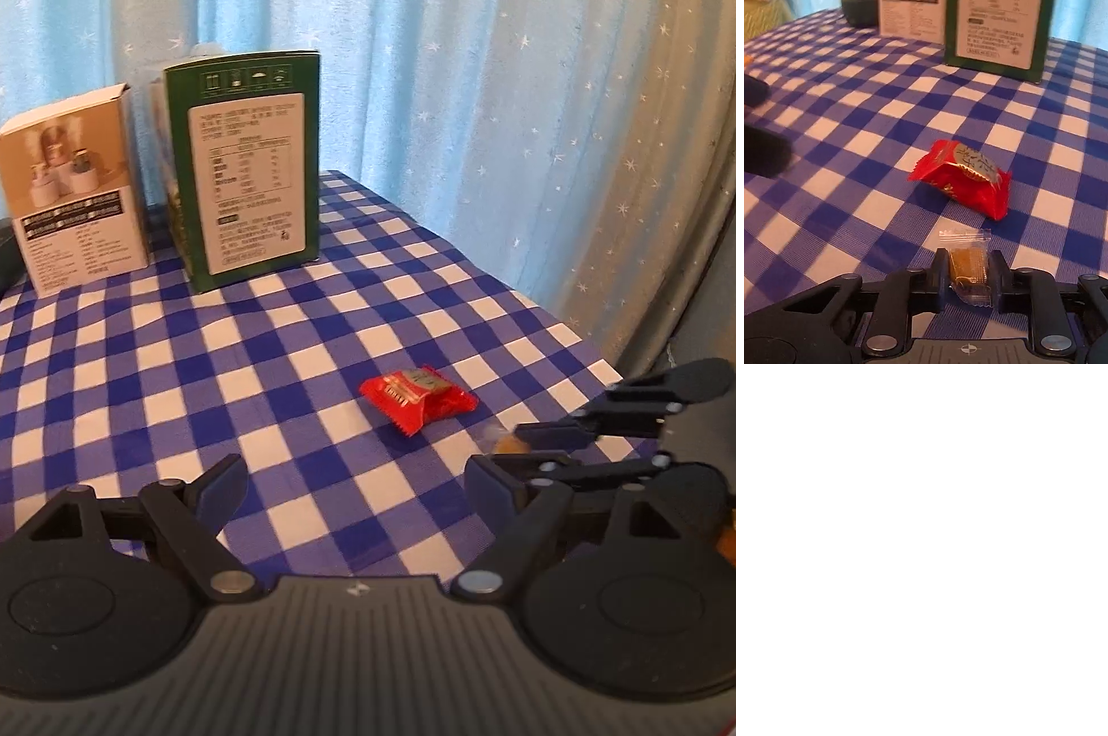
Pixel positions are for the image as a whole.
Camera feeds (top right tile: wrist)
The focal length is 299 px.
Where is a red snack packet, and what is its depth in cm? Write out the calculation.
Position in the image: (965, 177)
Opposite edges: (923, 156), (1009, 196)
Size in the image = √((1009 − 923)² + (196 − 156)²) = 95 px
Real size ≈ 6.4 cm
Depth = focal length × real size / size in the image = 299 × 6.4 / 95 = 20.1 cm
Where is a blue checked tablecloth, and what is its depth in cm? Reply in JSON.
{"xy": [842, 117], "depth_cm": 27.2}
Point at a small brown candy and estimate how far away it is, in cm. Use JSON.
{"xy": [968, 264], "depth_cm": 13.5}
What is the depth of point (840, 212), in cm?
19.4
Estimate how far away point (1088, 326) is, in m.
0.07
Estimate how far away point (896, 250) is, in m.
0.18
